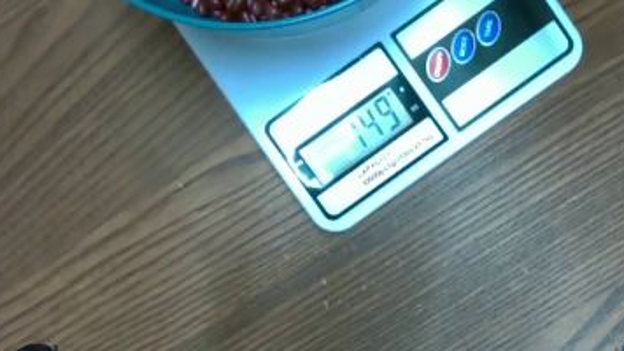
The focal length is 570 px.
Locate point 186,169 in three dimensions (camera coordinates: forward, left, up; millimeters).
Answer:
(294, 63, 3)

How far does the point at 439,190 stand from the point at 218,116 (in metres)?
0.117

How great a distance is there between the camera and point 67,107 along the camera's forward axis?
0.304 m

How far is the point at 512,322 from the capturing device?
27.0 cm

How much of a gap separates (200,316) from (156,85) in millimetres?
120

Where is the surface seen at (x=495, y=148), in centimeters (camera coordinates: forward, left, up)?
(27.6, -9.0, 1.3)

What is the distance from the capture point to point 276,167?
26.9cm

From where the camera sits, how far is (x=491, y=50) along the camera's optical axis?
26.1 centimetres

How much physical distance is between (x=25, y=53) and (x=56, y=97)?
0.030 metres

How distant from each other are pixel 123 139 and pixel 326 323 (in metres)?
0.140

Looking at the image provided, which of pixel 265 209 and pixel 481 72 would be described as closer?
pixel 481 72

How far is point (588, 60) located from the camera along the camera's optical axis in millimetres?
273

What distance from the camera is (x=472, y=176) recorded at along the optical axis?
0.907 feet

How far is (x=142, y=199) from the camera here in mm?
296

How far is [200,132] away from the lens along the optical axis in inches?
11.59

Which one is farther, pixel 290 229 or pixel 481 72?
pixel 290 229
